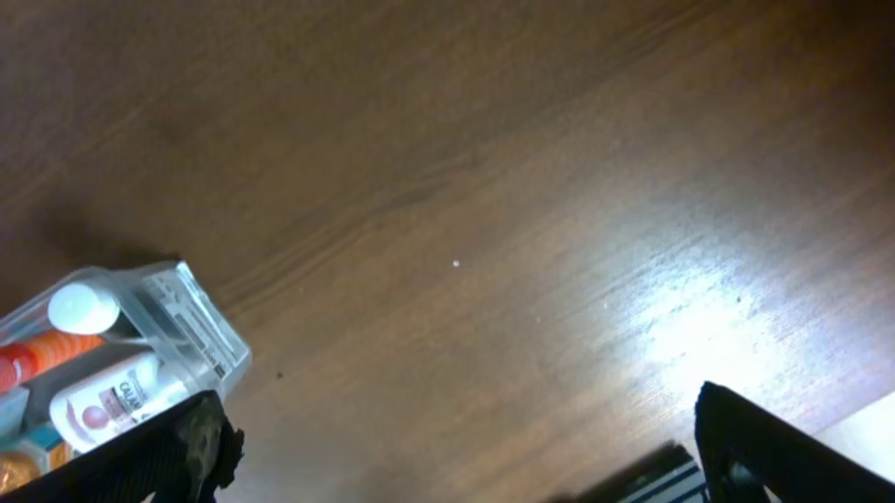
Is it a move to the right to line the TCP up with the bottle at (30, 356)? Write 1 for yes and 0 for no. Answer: 0
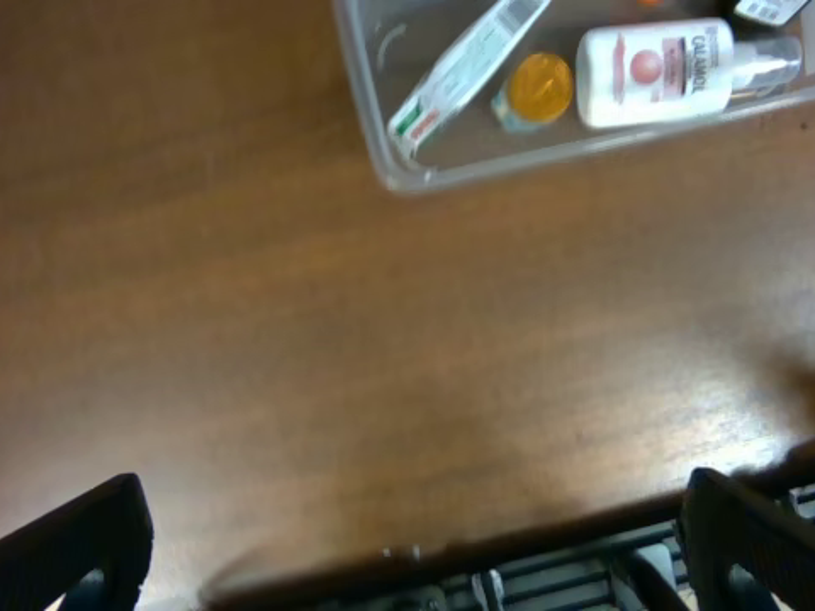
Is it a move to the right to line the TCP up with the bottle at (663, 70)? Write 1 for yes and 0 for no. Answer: 1
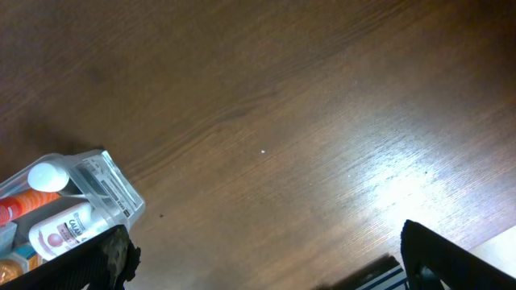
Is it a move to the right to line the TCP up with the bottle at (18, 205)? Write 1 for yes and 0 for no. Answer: 0
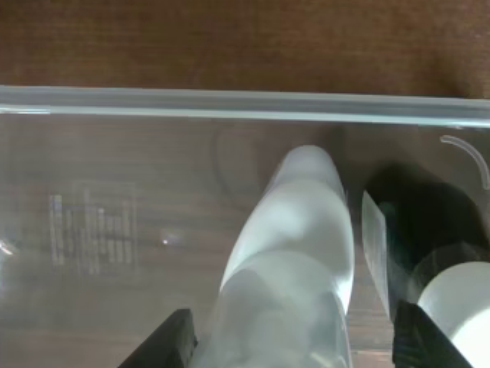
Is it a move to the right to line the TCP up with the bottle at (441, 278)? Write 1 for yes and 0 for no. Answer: 1
